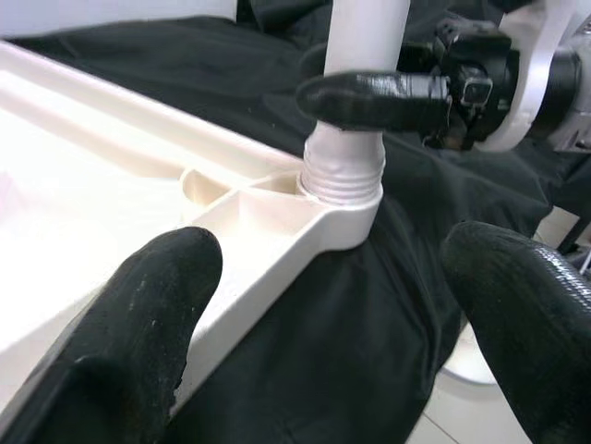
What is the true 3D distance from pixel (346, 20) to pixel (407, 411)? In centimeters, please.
17.9cm
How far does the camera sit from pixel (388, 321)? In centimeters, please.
20.0cm
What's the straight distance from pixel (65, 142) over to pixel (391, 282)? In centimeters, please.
25.2cm
